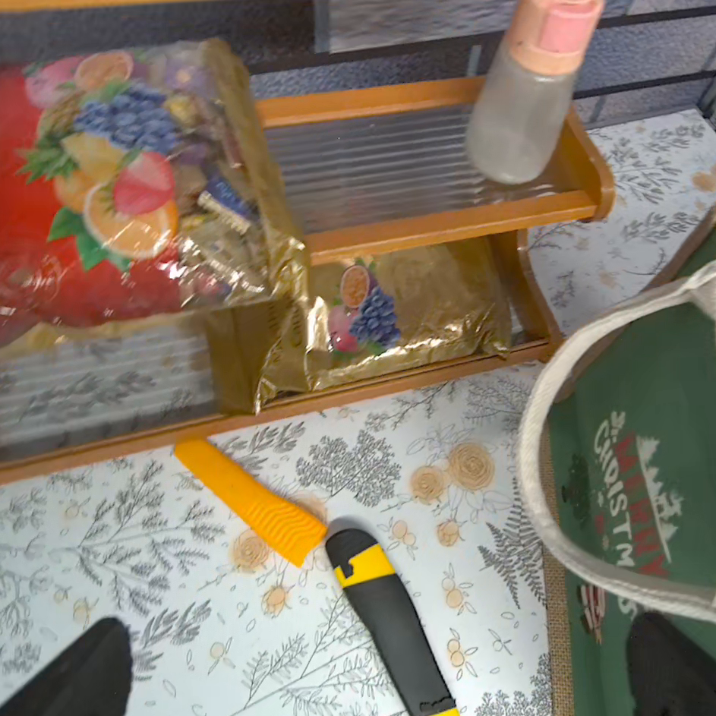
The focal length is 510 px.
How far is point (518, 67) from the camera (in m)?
0.311
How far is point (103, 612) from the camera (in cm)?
36.0
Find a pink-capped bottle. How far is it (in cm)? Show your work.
Position in the image: (524, 102)
Opposite edges: (492, 62), (572, 89)
Apparent size = sqrt((572 - 492)**2 + (89 - 62)**2) = 84 px
Real size ~ 5.2 cm
Distance from the camera = focal length * real size / apparent size = 510 * 5.2 / 84 = 31.6 cm
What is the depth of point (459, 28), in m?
0.521
